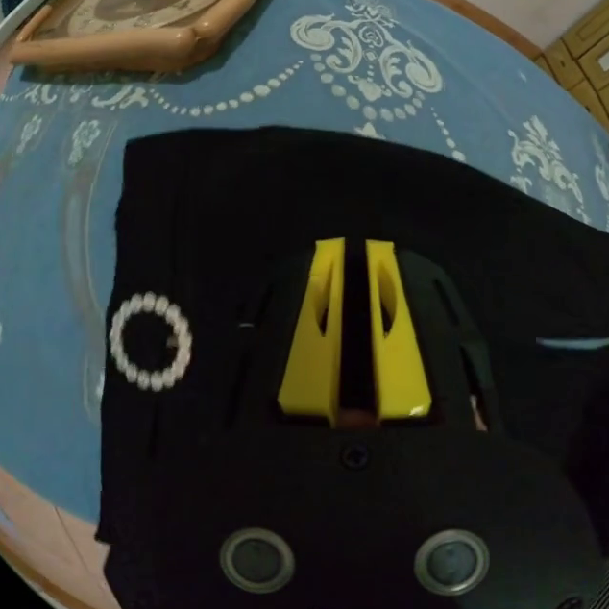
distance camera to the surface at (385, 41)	27.8 cm
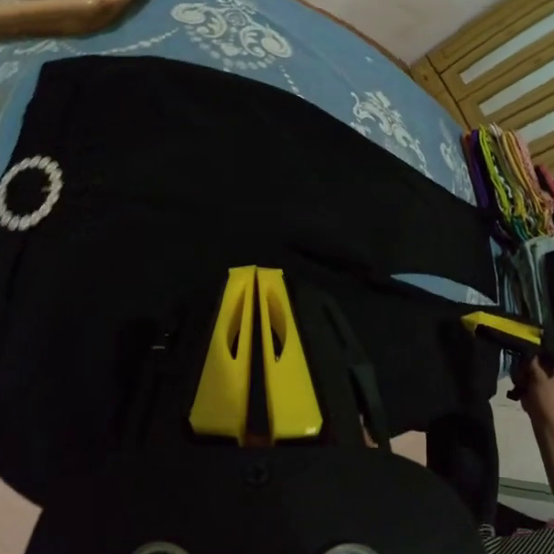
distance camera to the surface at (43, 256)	16.3 cm
